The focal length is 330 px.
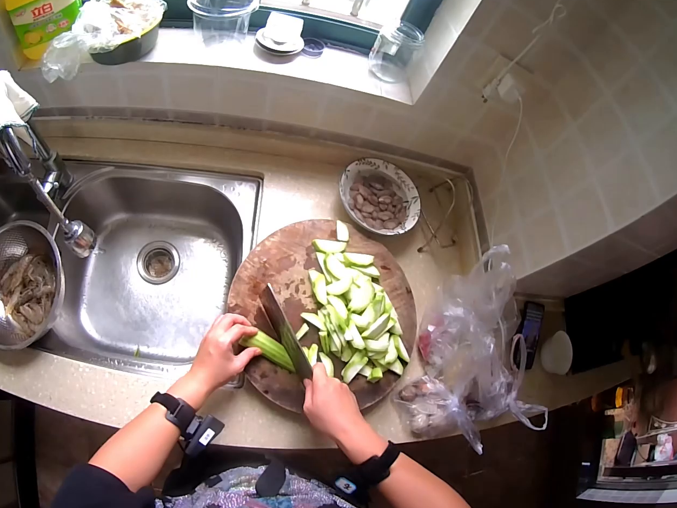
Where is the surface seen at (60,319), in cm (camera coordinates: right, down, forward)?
(-57.7, 14.5, 50.7)

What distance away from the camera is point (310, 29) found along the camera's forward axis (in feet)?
1.744

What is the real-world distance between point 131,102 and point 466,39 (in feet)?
2.066

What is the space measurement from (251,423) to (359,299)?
282mm

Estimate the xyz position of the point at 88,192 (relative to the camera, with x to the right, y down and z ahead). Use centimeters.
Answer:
(-52.9, -13.3, 55.4)

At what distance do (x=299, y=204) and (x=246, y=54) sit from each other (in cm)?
31.5

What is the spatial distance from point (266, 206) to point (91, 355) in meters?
0.455

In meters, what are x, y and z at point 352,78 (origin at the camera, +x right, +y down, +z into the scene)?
(0.034, -0.324, 0.555)

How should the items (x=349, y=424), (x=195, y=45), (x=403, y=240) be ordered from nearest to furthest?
(x=349, y=424)
(x=195, y=45)
(x=403, y=240)

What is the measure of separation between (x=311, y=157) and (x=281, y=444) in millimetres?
569

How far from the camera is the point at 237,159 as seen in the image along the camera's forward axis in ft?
2.142

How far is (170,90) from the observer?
512 mm

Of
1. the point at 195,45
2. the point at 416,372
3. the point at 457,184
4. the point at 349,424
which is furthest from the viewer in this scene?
the point at 457,184

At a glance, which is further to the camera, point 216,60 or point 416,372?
point 416,372

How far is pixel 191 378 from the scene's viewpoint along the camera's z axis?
40.6cm

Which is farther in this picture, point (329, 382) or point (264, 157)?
point (264, 157)

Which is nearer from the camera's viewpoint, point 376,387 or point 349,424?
point 349,424

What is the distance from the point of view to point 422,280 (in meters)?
0.695

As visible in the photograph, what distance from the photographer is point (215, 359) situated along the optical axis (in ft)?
1.372

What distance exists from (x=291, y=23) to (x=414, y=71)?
24.9 cm

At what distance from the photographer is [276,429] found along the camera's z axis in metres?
0.503

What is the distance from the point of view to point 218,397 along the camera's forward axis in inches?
19.24

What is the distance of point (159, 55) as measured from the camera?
45.3cm
